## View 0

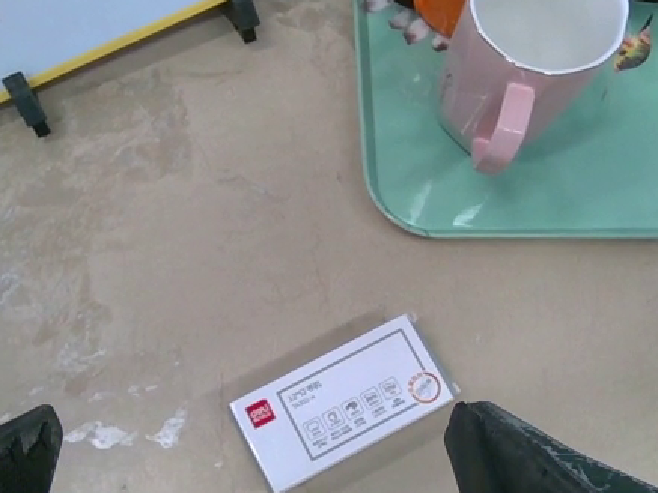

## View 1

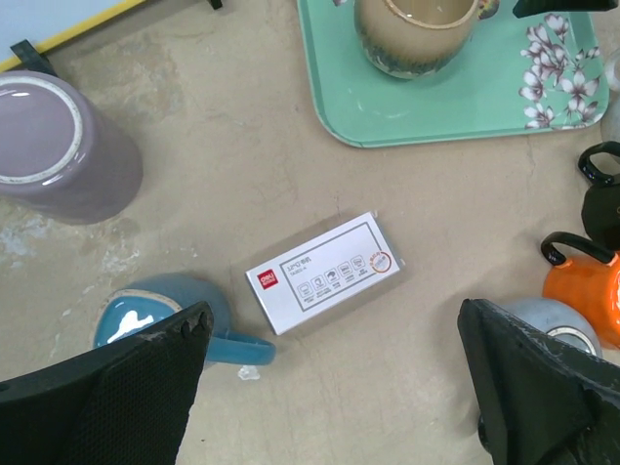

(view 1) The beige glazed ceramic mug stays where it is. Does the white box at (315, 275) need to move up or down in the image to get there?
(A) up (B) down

A

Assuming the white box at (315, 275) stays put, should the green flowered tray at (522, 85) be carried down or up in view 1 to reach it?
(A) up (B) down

B

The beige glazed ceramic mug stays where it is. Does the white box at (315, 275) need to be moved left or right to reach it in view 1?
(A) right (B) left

A

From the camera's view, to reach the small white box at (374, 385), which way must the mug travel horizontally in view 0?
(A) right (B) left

B

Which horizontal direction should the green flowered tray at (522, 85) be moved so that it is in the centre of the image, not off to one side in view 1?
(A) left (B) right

A

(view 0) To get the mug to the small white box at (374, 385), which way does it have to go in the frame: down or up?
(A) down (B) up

A

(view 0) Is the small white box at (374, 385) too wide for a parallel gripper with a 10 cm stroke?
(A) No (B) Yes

A

